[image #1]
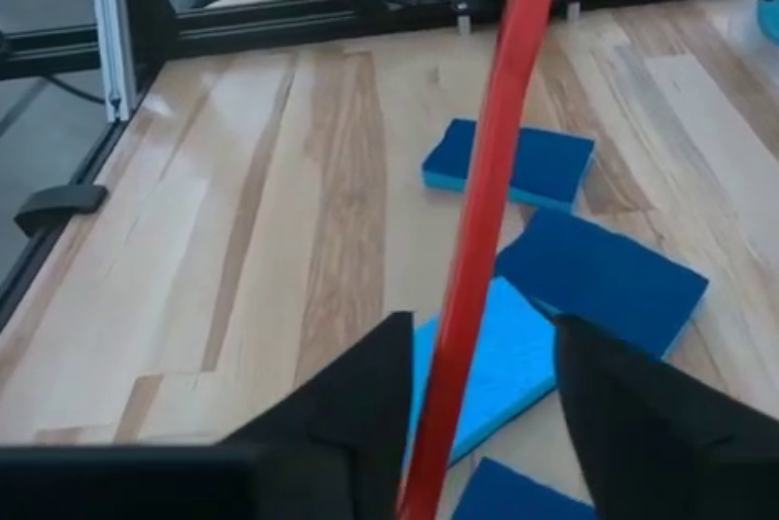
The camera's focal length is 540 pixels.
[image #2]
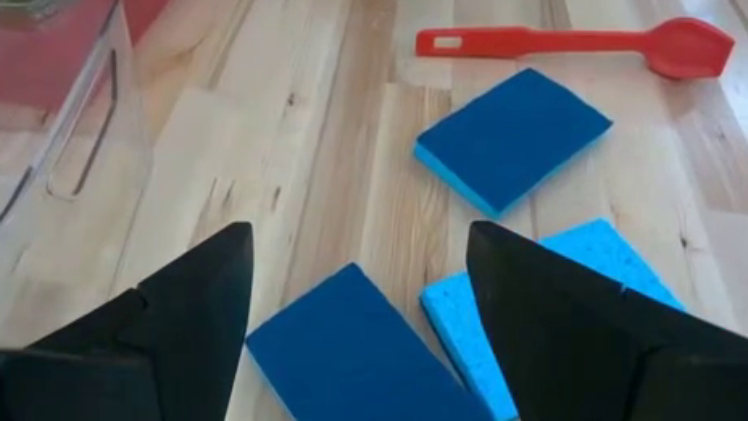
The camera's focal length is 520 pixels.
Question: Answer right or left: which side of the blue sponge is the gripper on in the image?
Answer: left

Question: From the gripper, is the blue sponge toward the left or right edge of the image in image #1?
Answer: right

